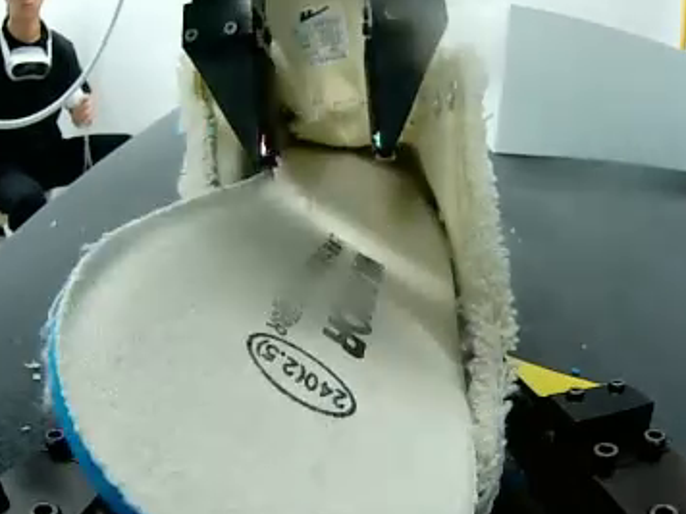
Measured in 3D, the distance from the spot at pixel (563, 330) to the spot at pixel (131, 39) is 161 cm.
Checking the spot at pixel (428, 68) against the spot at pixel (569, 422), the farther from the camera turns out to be the spot at pixel (428, 68).
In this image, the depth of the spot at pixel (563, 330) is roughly 15 cm.
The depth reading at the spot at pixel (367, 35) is 10 cm.
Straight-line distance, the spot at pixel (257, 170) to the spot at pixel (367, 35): 5 cm.
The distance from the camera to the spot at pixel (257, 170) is 11 cm.
